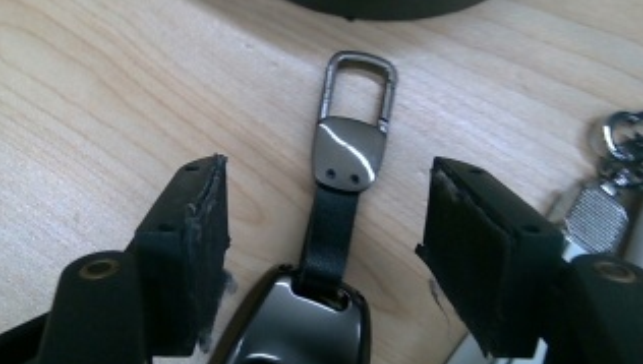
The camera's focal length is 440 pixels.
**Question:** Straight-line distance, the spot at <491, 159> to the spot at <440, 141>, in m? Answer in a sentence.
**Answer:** The vector from the spot at <491, 159> to the spot at <440, 141> has a length of 0.017 m.

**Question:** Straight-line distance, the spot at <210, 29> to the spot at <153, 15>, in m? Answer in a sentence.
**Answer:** The vector from the spot at <210, 29> to the spot at <153, 15> has a length of 0.018 m.

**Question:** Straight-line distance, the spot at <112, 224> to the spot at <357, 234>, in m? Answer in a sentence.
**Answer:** The vector from the spot at <112, 224> to the spot at <357, 234> has a length of 0.072 m.

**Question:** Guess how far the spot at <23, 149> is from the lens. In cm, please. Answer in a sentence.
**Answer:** Measured from the camera, the spot at <23, 149> is 12.5 cm away.

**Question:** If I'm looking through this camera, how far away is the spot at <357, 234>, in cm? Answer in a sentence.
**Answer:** The distance from the camera to the spot at <357, 234> is 13.3 cm.

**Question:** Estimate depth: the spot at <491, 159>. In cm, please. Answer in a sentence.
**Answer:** The camera is separated from the spot at <491, 159> by 13.9 cm.

